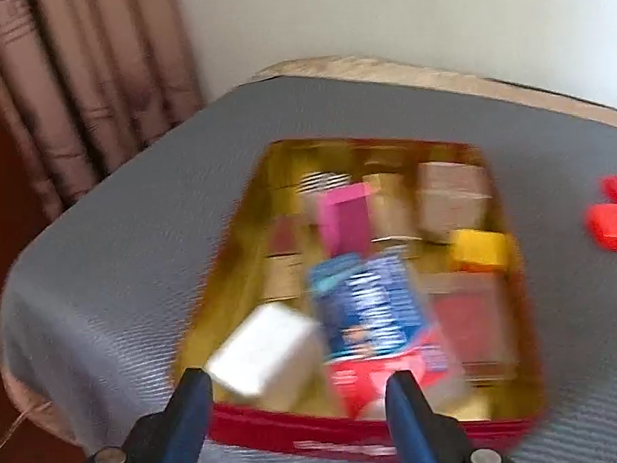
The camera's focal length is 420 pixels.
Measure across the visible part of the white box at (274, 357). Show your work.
True span ≈ 4.6 cm
Edges: (236, 329), (307, 382)
Apparent span = √((307 − 236)² + (382 − 329)²) = 89 px
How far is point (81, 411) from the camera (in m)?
0.432
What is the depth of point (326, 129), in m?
0.471
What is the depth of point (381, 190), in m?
0.334
